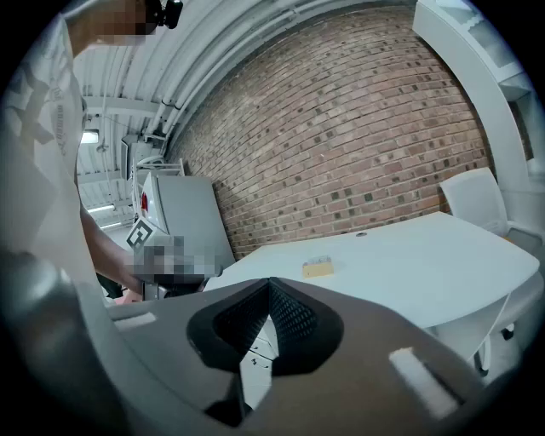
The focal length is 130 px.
[request] What depth would a depth sensor at the camera report for the spot at (376, 223)? Use centimeters. Digits only.
[reply] 60.8
[request] Which is at less depth: the spot at (318, 225) or the spot at (364, 148)?
[reply] spot at (364, 148)
[request] How distant is the spot at (364, 148) from the spot at (376, 223)? Use centimeters. Digits only.
[reply] 42.4
[request] What depth would a depth sensor at the camera report for the spot at (236, 113)? Use centimeters. Digits only.
[reply] 92.1
[request] How much is the distance from the spot at (335, 108) to the spot at (318, 225)? Use centimeters. Digits only.
[reply] 72.7
[request] What depth would a depth sensor at the camera report for the spot at (291, 192)? Use centimeters. Digits only.
[reply] 83.7
[request] How far is the spot at (236, 113) away from the spot at (309, 133)? Use centimeters. Digits only.
[reply] 70.2
[request] depth of the spot at (335, 108)
Use centimeters. Digits only.
[reply] 57.6
